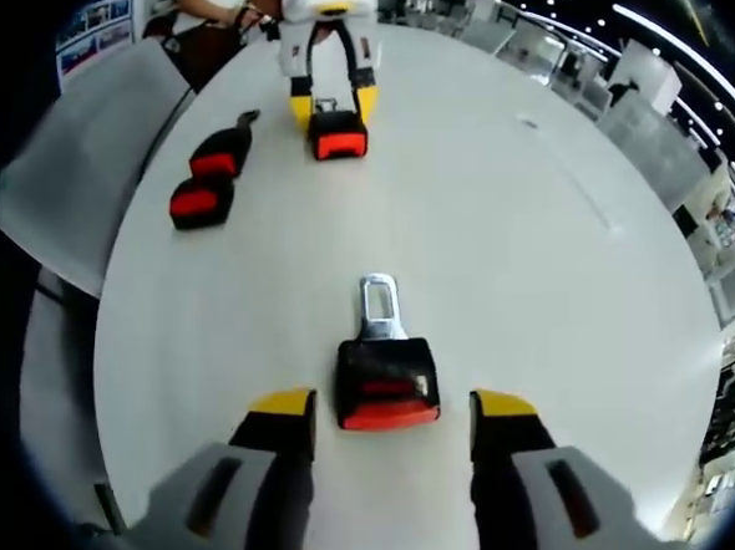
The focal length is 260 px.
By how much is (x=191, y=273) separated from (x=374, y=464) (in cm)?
17.3

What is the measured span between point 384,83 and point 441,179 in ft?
0.889

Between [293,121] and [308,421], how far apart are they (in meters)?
0.310

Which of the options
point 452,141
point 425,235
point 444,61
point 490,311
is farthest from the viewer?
point 444,61

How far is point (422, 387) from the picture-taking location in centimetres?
11.1

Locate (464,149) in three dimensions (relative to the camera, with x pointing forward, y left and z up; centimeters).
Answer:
(26.8, -11.1, 14.7)

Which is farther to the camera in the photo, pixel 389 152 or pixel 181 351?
pixel 389 152

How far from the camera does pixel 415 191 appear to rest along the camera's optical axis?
0.219 metres

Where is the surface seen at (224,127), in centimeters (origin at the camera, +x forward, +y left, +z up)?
(26.3, 18.5, 18.8)

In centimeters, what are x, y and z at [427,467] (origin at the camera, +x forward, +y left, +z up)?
(11.6, -3.2, -10.8)

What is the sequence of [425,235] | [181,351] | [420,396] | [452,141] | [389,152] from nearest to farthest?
[420,396]
[181,351]
[425,235]
[389,152]
[452,141]

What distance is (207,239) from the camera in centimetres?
17.6

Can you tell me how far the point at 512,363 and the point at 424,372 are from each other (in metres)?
0.081

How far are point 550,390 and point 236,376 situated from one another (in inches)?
8.13

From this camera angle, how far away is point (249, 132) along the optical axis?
225 millimetres

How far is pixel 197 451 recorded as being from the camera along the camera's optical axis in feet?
0.342

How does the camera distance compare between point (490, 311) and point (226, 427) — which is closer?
point (226, 427)

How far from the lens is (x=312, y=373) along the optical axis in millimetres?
139

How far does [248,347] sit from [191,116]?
389 mm

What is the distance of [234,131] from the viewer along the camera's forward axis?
0.211 meters

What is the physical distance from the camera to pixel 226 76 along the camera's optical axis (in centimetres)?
39.4

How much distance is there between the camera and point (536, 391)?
0.460ft

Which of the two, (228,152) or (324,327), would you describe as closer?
(324,327)
